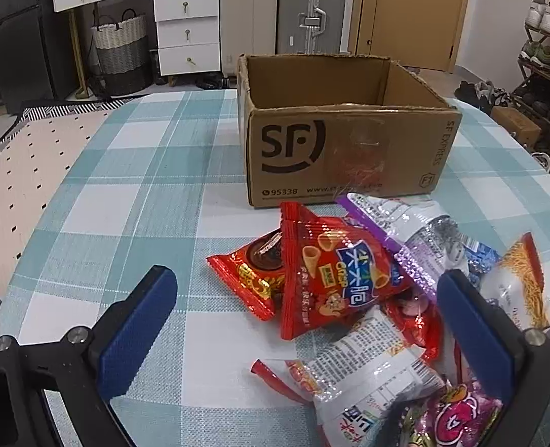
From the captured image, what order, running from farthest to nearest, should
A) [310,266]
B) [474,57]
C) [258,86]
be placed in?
1. [474,57]
2. [258,86]
3. [310,266]

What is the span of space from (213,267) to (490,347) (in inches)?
9.43

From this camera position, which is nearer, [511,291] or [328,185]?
[511,291]

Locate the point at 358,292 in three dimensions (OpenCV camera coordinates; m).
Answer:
(0.053, 0.045, 0.192)

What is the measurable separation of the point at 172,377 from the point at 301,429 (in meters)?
0.105

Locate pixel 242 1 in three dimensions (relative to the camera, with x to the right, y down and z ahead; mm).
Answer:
(-229, -1281, 1486)

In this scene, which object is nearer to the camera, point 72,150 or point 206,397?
point 206,397

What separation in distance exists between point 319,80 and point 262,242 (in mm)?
280

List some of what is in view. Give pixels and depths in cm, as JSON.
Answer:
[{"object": "open brown cardboard box", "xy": [345, 134], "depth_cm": 28.6}]

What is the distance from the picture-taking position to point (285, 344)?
0.800ft

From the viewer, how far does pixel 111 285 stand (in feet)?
0.907

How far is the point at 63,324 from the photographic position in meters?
0.232

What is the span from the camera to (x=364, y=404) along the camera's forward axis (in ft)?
0.491

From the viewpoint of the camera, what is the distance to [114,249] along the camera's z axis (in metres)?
0.308

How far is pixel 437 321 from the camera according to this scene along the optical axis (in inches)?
7.27

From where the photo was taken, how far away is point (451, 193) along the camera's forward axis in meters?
0.354

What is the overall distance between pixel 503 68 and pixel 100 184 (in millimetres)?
2925

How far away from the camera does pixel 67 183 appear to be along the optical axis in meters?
0.386
